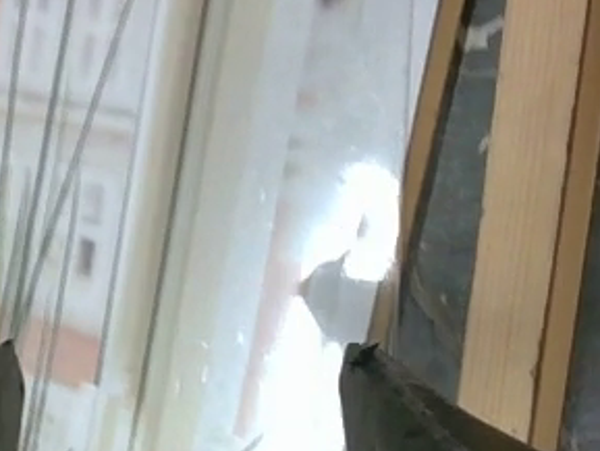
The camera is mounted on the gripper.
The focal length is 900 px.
The depth of the spot at column 5, row 250 is 0.245 meters.
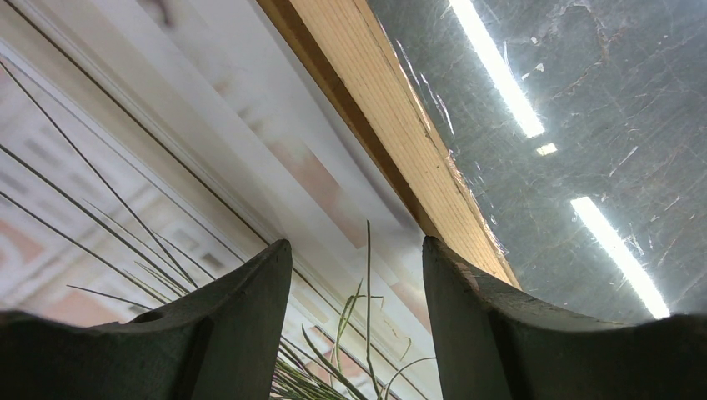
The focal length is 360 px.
The depth of the spot at column 400, row 51 is 0.122 meters.
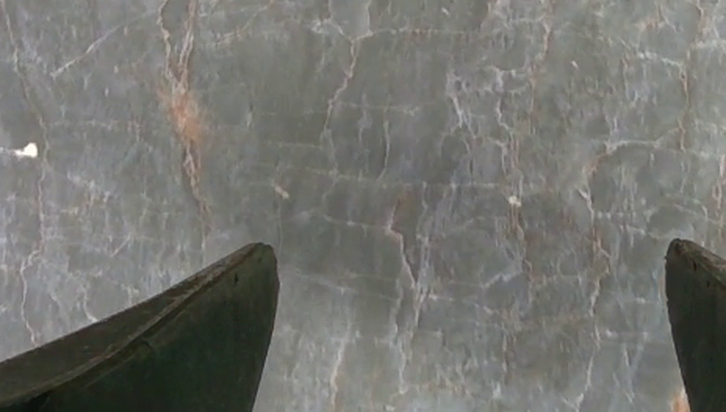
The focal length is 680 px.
The depth of the spot at column 377, row 279 is 0.214 meters.
